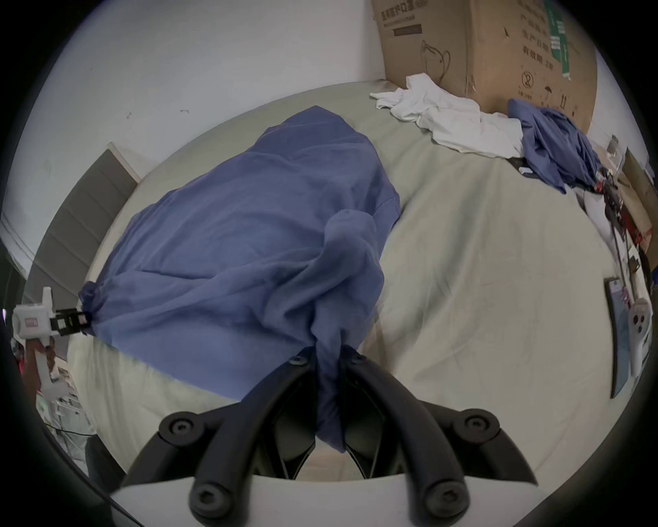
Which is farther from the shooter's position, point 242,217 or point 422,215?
point 242,217

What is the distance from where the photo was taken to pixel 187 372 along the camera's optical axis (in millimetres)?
128

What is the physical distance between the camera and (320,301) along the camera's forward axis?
0.390ft

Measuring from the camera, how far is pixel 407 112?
0.26 metres

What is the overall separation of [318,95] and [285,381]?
2.458 feet

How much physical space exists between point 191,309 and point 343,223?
159 mm

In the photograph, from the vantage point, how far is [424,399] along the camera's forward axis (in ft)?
0.31

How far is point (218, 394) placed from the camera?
11.8 cm

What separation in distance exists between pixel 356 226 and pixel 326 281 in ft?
0.15

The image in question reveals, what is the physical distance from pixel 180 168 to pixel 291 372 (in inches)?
26.26

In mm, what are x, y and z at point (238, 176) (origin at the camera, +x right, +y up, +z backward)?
(-134, 130, -251)

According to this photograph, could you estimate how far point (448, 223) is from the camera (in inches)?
5.93

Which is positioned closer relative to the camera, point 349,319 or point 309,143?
point 349,319

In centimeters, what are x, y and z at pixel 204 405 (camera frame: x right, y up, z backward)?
(-10.7, -12.0, -11.5)

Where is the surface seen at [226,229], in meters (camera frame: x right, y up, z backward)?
(-0.119, 0.040, -0.204)

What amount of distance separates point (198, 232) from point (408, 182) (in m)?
0.26

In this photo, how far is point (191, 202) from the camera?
0.836 feet

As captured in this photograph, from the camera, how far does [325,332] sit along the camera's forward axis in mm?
105

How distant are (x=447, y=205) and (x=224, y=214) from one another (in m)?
0.25

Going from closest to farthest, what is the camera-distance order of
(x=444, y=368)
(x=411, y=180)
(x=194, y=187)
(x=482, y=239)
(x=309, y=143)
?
(x=444, y=368) < (x=482, y=239) < (x=411, y=180) < (x=309, y=143) < (x=194, y=187)

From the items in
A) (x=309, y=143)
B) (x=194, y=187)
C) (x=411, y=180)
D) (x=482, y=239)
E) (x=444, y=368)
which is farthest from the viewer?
(x=194, y=187)

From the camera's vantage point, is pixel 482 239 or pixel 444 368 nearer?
pixel 444 368

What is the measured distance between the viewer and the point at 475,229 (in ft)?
0.47
